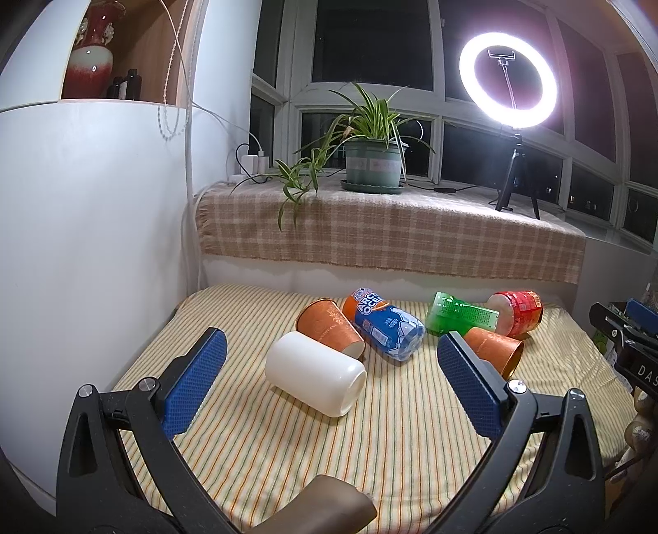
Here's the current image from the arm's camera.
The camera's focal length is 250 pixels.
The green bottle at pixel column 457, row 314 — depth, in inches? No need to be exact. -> The camera is 14 inches from the green bottle at pixel column 457, row 314.
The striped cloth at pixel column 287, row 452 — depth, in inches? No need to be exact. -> The camera is 8 inches from the striped cloth at pixel column 287, row 452.
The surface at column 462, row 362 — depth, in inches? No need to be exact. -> The camera is 3 inches from the surface at column 462, row 362.
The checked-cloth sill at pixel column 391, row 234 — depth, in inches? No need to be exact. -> The camera is 18 inches from the checked-cloth sill at pixel column 391, row 234.
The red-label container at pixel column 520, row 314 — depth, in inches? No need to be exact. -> The camera is 13 inches from the red-label container at pixel column 520, row 314.
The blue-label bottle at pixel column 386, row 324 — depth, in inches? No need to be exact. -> The camera is 13 inches from the blue-label bottle at pixel column 386, row 324.
